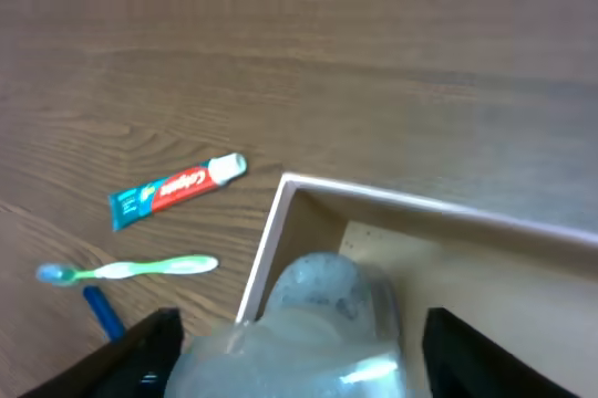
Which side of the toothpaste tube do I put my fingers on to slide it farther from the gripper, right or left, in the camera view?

right

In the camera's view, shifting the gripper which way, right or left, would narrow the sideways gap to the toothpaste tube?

left

